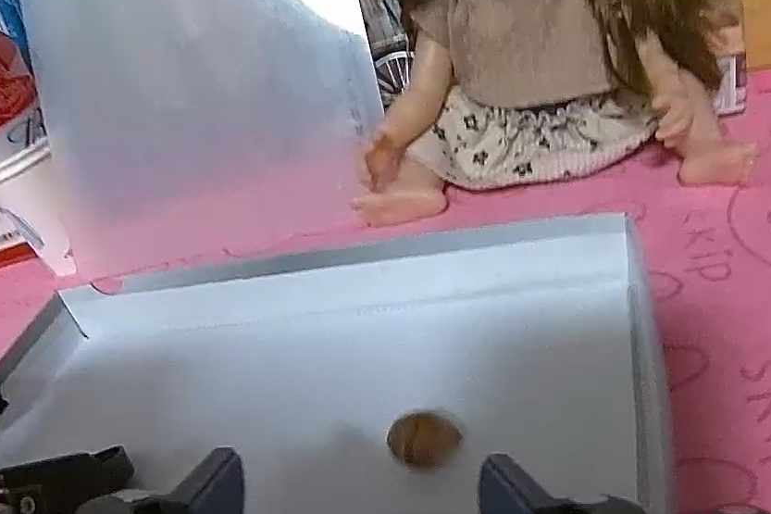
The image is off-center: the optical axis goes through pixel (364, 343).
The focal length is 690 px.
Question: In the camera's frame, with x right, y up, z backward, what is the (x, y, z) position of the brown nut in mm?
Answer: (17, -46, -226)

